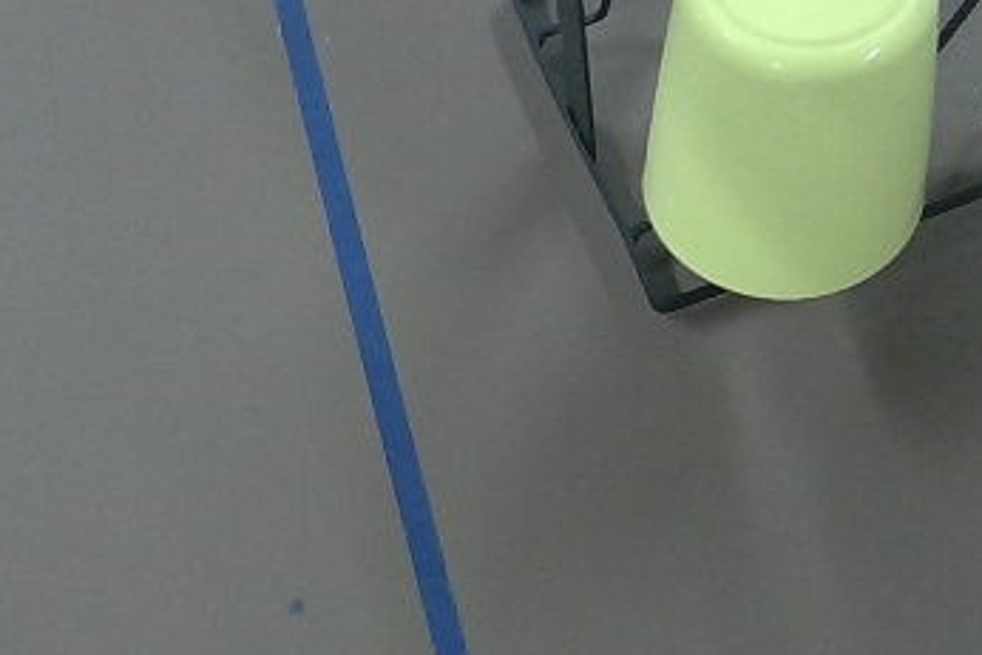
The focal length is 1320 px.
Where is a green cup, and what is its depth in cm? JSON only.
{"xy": [793, 123], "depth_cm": 29.5}
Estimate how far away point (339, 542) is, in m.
0.42
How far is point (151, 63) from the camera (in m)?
0.47
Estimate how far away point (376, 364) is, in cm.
43.6
